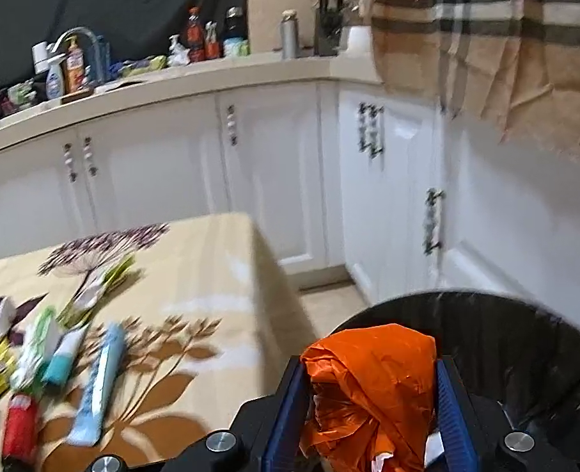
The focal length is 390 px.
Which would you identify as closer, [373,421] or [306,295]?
[373,421]

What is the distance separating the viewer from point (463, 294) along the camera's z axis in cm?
38.9

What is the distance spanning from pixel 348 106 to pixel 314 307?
671mm

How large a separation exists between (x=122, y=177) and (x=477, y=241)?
3.265 ft

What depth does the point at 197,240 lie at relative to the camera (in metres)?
0.405

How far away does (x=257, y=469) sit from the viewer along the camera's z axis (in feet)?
0.227

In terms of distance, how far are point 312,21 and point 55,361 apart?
5.261 ft

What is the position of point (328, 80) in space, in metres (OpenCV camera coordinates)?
(0.097, -0.461, 1.103)

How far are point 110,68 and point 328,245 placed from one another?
1182 millimetres

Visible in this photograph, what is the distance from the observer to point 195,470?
0.217ft

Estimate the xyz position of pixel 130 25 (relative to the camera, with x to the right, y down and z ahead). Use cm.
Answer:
(-73.0, -89.9, 143.7)

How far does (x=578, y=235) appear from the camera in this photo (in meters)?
0.330

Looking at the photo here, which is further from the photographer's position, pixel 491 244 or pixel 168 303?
pixel 491 244

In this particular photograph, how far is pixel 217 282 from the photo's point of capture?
32.5 cm

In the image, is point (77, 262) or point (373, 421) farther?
point (77, 262)

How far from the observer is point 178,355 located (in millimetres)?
247

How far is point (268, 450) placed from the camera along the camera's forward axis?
0.075m

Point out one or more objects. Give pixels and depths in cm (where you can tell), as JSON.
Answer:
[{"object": "black-lined trash bin", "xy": [550, 350], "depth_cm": 32.5}, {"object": "table", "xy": [218, 267], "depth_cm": 34.7}, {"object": "crumpled orange plastic wrapper", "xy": [378, 401], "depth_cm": 9.6}, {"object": "red bottle", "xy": [20, 427]}]
